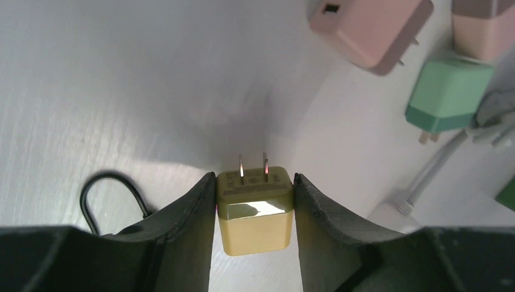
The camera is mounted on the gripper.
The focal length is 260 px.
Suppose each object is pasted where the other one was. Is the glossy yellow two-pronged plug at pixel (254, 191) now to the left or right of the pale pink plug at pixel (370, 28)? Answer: right
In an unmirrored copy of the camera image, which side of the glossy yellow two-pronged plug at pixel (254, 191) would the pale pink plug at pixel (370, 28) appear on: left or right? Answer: right
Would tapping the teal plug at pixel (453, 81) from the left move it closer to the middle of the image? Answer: no
